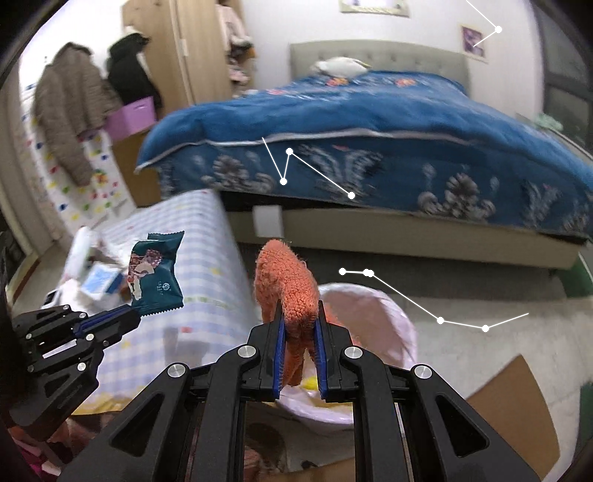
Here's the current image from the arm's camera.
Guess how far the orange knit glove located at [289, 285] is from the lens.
118 mm
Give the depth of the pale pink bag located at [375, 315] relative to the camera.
430 mm
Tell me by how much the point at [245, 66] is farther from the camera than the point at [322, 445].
1406 mm
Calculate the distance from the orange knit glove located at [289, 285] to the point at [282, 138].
438 mm
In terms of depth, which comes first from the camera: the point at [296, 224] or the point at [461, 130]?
the point at [461, 130]
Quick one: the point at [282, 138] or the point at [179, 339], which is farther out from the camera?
the point at [282, 138]
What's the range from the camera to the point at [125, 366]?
193 mm
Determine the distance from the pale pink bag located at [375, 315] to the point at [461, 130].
439 mm
